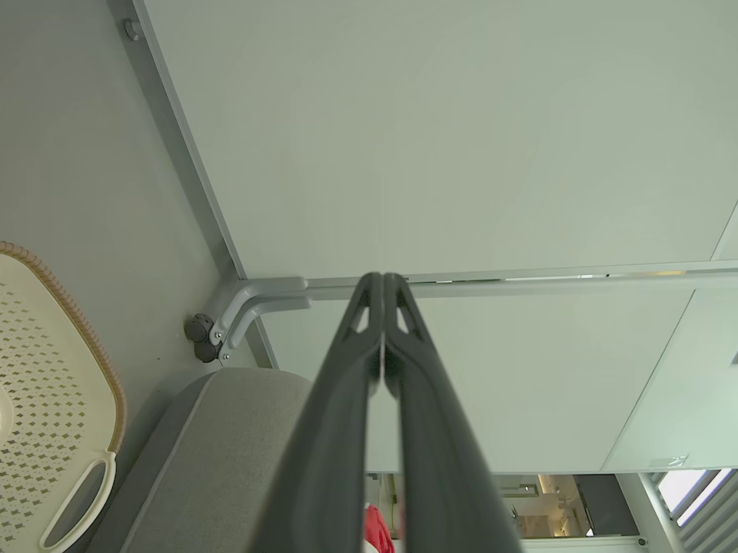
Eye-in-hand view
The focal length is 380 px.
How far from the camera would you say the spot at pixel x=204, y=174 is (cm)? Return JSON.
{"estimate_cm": 80.0}
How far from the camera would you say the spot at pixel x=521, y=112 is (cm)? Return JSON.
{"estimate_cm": 67.2}
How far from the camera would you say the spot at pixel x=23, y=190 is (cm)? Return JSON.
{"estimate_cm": 49.0}
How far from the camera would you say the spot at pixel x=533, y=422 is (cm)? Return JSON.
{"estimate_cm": 127.6}
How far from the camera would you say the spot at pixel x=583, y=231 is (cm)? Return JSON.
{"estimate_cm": 81.5}
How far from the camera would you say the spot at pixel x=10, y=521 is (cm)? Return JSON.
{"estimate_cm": 38.1}
